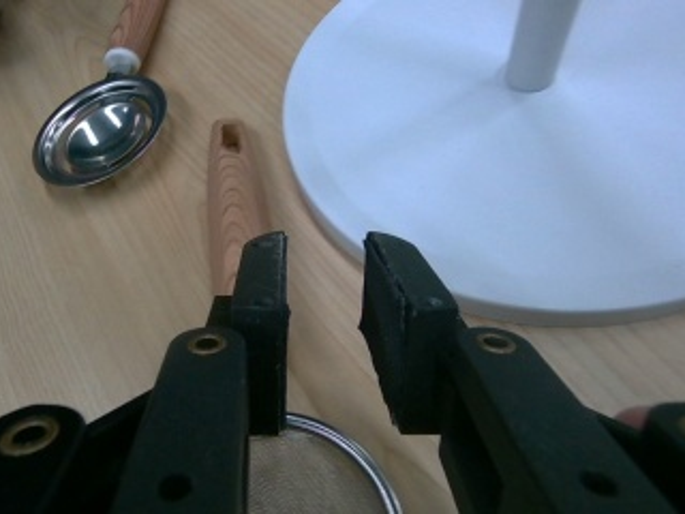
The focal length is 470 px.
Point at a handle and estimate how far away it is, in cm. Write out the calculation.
Position in the image: (238, 210)
Edges: (208, 207), (266, 207)
Size in the image = 266 - 208 = 58 px
Real size: about 2.3 cm
Depth = focal length * real size / size in the image = 470 * 2.3 / 58 = 18.6 cm
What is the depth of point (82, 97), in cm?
24.2
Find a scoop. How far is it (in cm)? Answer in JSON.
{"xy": [99, 131], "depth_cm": 23.4}
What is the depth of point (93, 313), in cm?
19.5
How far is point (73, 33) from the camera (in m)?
0.30
